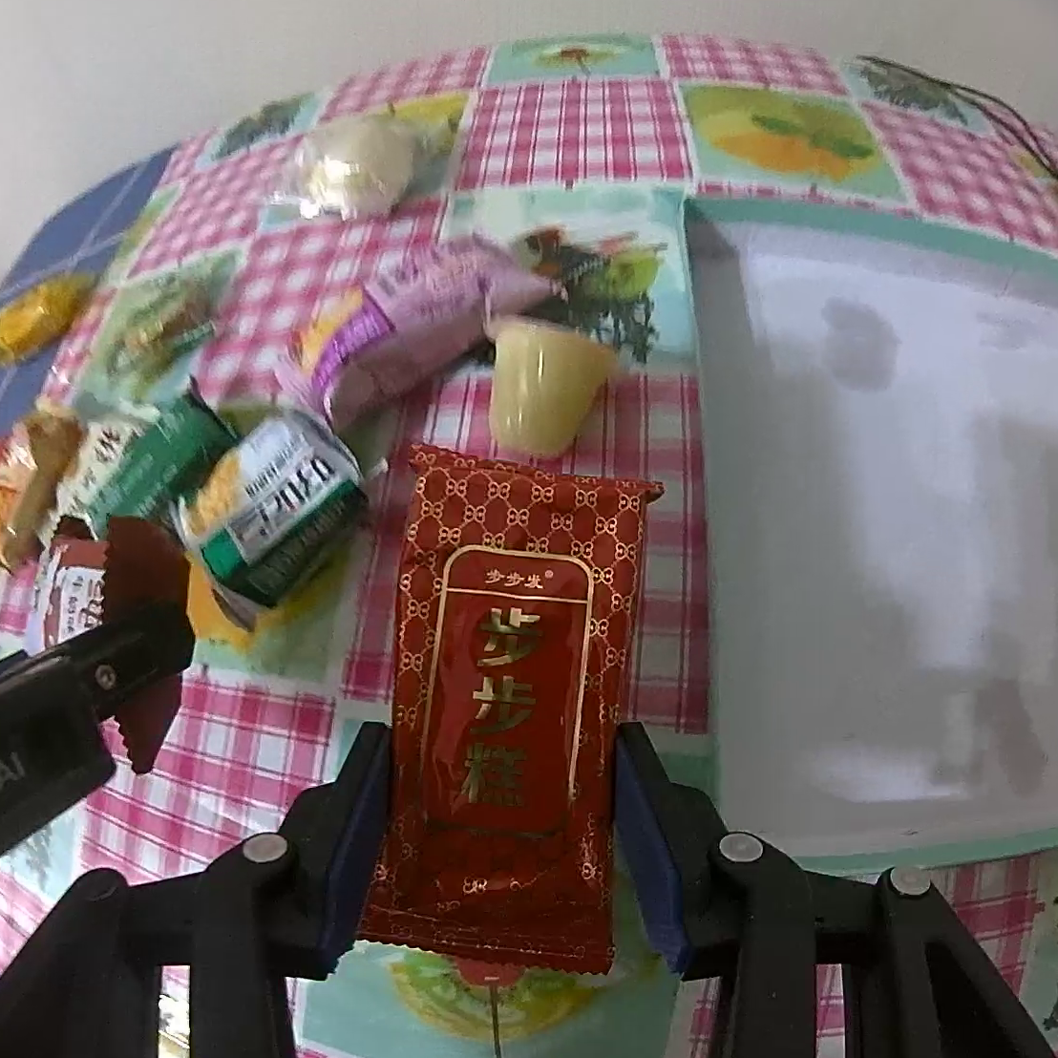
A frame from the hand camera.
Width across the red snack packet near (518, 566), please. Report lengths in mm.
45 millimetres
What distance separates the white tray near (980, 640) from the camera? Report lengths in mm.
143 millimetres
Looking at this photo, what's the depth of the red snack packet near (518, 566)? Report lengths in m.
0.122 metres
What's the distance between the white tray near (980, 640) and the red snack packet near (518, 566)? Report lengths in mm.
157 millimetres
